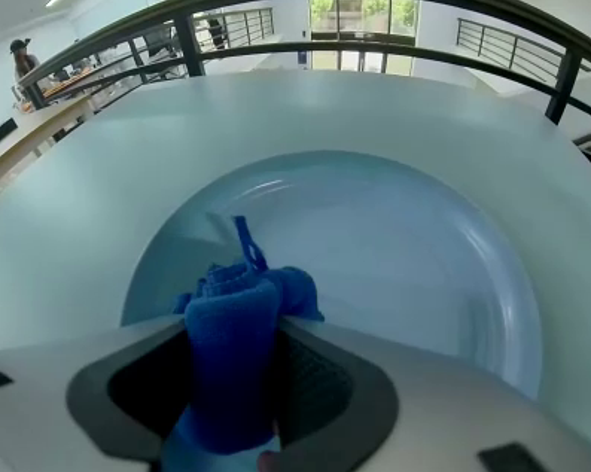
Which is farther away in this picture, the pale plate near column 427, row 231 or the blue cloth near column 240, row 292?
The pale plate is deeper.
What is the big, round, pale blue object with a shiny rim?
A plate
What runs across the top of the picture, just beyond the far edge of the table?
It is a black railing with horizontal bars.
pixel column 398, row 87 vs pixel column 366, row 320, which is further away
Pixel column 398, row 87 lies farther out.
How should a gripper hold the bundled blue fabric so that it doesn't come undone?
Pinch all the layers together firmly
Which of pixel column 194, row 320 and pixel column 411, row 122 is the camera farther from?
Pixel column 411, row 122 is the farther one.
